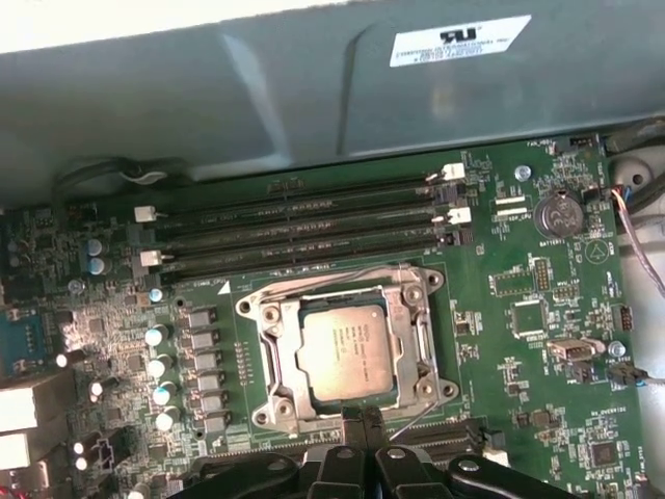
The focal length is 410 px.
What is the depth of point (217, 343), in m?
0.20
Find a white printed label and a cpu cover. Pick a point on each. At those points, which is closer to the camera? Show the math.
White printed label: at (459, 40), depth ~ 9.6 cm
Cpu cover: at (413, 344), depth ~ 19.8 cm
Compare the depths: 9.6 < 19.8
Closer to the camera: white printed label
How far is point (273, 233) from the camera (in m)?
0.20
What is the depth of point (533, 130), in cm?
19.8
